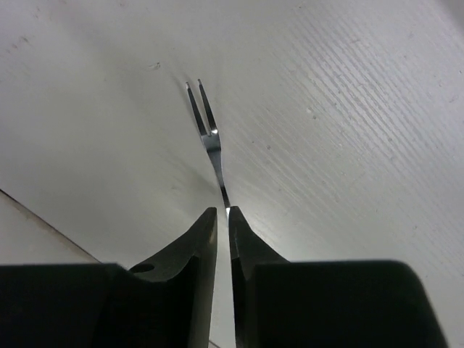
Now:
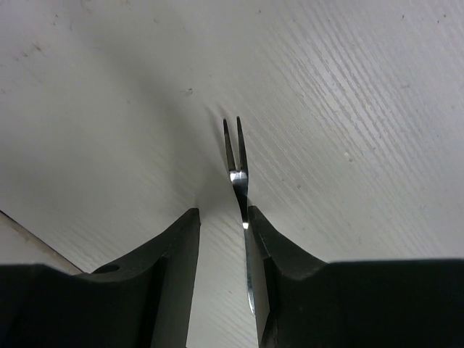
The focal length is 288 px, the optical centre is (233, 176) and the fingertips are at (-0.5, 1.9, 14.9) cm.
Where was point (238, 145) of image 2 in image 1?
[206, 111]
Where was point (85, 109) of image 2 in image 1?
[71, 92]
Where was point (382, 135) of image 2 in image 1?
[341, 90]
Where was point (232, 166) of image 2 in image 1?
[203, 132]
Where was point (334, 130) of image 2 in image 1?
[294, 89]
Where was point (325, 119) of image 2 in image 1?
[284, 80]
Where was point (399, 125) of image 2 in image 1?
[356, 79]
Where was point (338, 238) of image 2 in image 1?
[315, 197]
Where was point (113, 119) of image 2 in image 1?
[95, 99]
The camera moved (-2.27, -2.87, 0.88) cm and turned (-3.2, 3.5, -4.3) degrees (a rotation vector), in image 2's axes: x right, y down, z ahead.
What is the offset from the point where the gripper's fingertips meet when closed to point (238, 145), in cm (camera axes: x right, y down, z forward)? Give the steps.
Same point in image 1: (206, 111)
Lens distortion: small
Corrected for the turn = (206, 111) rotated by (3.2, -3.5, 4.3) degrees = (193, 91)
Parallax in y = 91 - 145 = -54 px
Pixels from centre = 91 - 176 = -85 px
Depth = (focal length * move down - pixels from centre * move ahead) / parallax = (288 * (-2.87) - (-85) * 0.88) / (-54) = (-826.56 - (-74.8)) / (-54) = -751.76 / (-54) = 13.9 cm
Right of the camera = (x - centre x) * depth / focal length = (238 - 233) * 13.9 / 288 = 0.2 cm
Down from the camera = (y - centre y) * depth / focal length = (145 - 176) * 13.9 / 288 = -1.5 cm
From the fingertips = (right, down, depth) - fingertips = (0.2, -1.5, 13.9) - (-0.5, 1.9, 14.9) = (0.7, -3.4, -1.0) cm
Between the fingers? no
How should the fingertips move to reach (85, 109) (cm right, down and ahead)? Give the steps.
Same point in image 1: (71, 92)
Lens distortion: small
Corrected for the turn = (71, 92) rotated by (3.2, -3.5, 4.3) degrees = (51, 57)
Parallax in y = 57 - 109 = -52 px
Pixels from centre = 57 - 176 = -119 px
Depth = (focal length * move down - pixels from centre * move ahead) / parallax = (288 * (-2.87) - (-119) * 0.88) / (-52) = (-826.56 - (-104.72)) / (-52) = -721.84 / (-52) = 13.9 cm
Right of the camera = (x - centre x) * depth / focal length = (85 - 233) * 13.9 / 288 = -7.1 cm
Down from the camera = (y - centre y) * depth / focal length = (109 - 176) * 13.9 / 288 = -3.2 cm
From the fingertips = (right, down, depth) - fingertips = (-7.1, -3.2, 13.9) - (-0.5, 1.9, 14.9) = (-6.6, -5.1, -1.0) cm
Between the fingers? no
